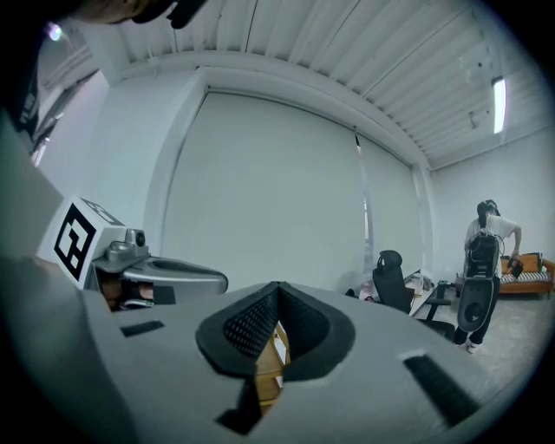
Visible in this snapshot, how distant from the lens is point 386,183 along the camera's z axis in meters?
1.50

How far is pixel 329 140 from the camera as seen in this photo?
126.4 centimetres

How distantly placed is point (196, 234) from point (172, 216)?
204 mm

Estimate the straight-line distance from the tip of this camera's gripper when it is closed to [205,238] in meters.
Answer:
0.80

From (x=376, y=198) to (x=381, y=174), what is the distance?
0.43m

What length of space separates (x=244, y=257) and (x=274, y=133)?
3.439 feet

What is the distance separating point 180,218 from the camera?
0.72m

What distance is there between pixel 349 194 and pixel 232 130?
1244 millimetres

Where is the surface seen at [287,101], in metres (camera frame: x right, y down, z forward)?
(0.086, -1.234, 1.124)

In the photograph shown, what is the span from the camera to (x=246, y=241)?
847 mm

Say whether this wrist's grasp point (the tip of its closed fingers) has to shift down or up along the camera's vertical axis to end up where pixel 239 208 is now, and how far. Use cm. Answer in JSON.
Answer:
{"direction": "up", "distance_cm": 11.6}

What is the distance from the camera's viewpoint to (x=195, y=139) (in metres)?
0.82

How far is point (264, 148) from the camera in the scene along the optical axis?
991mm

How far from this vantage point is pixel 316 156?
1.16 m

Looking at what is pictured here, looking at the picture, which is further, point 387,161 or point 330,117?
point 387,161

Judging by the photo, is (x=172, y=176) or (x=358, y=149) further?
(x=358, y=149)

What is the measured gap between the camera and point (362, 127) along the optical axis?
1381mm

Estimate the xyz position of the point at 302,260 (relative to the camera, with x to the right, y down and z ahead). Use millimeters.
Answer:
(175, 328, 968)

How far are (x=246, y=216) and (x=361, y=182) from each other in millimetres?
1303

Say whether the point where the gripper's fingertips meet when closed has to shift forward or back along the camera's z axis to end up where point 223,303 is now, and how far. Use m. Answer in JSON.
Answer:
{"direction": "back", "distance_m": 0.040}

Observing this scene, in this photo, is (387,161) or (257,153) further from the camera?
(387,161)

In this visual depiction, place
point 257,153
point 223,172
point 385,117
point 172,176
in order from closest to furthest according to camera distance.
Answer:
1. point 172,176
2. point 223,172
3. point 257,153
4. point 385,117

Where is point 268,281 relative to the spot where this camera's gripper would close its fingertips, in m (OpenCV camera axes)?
(-0.069, 0.389, 0.748)

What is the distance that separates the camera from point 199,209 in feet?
2.53

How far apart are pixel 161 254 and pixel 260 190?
0.77 m

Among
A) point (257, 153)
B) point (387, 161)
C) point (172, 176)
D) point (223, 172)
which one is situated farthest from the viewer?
point (387, 161)

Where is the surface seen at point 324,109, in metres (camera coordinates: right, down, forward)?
(0.527, -1.255, 1.220)
